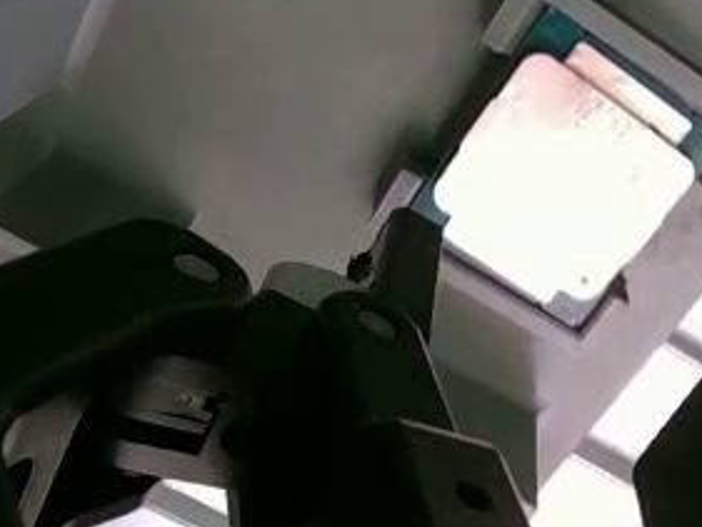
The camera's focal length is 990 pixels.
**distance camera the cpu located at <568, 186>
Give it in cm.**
roughly 20.2 cm

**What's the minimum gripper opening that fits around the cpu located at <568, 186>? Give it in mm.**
roughly 43 mm

